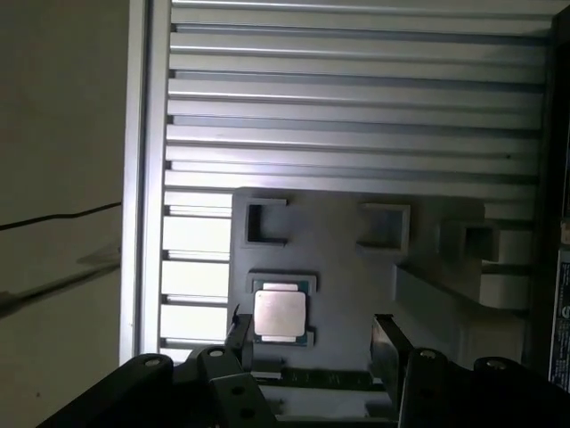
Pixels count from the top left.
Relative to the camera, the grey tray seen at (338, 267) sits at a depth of 30.4 cm.
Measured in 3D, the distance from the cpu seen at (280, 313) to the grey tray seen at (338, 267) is 6.3 cm.
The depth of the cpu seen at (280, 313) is 29.1 cm.
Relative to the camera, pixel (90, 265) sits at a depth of 114.3 cm.
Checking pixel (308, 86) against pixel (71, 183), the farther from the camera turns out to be pixel (71, 183).
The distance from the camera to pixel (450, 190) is 30.6 cm.
